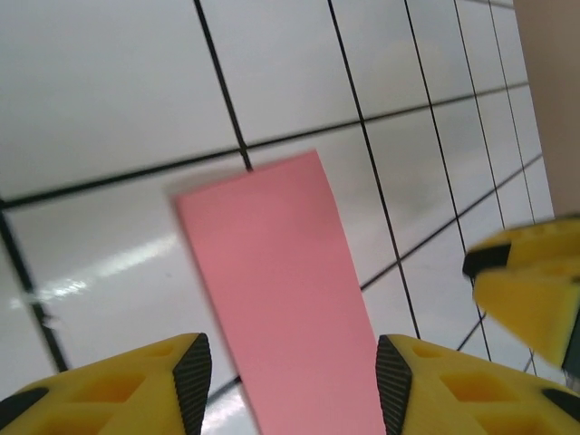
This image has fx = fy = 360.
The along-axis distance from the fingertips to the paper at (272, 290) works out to 0.077 m.
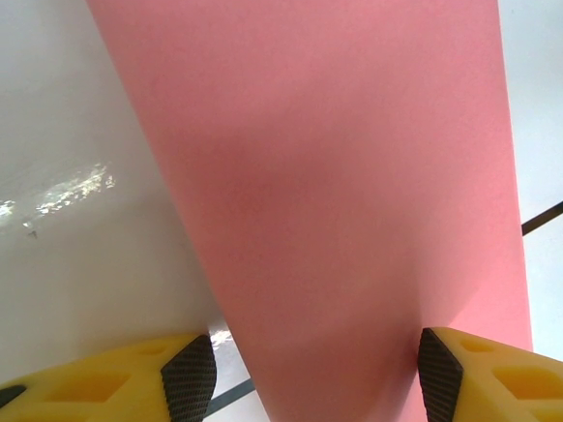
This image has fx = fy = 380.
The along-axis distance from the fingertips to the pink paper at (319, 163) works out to 0.010 m.
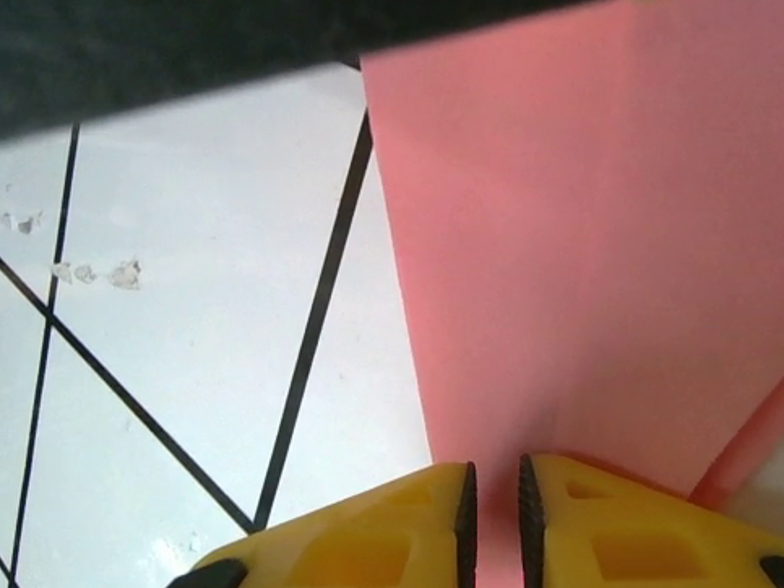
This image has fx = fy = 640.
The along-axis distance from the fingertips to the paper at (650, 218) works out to 0.009 m.
